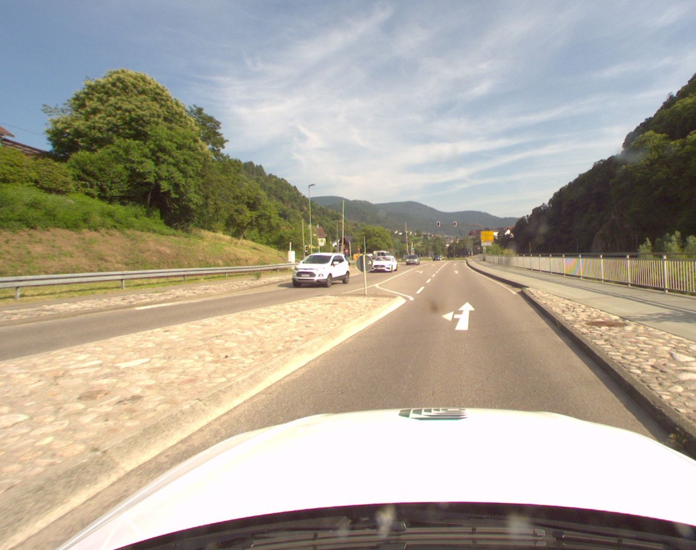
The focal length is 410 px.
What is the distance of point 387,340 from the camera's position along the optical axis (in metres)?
7.09

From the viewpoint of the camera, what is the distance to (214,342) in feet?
21.5

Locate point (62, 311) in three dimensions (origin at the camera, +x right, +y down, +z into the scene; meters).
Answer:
(-6.91, 0.85, 11.90)

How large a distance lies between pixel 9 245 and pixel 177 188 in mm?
25008

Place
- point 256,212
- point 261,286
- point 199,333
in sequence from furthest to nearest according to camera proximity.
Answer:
1. point 256,212
2. point 261,286
3. point 199,333

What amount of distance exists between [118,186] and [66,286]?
26.3 meters

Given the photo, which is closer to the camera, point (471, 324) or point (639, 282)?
point (471, 324)

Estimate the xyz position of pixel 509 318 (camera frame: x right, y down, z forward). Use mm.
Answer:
(3832, 1020, 9125)

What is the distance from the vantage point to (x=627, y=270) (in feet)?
42.9

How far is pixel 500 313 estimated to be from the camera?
32.5 ft

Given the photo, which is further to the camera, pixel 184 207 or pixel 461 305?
pixel 184 207

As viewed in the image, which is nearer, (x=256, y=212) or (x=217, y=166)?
(x=217, y=166)

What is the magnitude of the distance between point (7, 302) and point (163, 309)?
542 cm

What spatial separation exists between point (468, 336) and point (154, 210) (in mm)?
44595

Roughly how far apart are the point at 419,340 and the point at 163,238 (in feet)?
126

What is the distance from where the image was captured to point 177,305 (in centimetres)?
1373

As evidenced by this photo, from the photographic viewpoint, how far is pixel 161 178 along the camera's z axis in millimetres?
45954

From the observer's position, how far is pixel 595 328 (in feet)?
22.0

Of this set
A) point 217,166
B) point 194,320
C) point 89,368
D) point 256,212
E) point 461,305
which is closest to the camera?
point 89,368

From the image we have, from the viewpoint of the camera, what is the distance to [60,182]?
37045mm

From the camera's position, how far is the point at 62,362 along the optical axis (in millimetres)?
5621

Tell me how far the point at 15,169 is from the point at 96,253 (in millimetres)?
9726

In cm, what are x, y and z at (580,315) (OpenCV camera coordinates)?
(501, 88, 810)
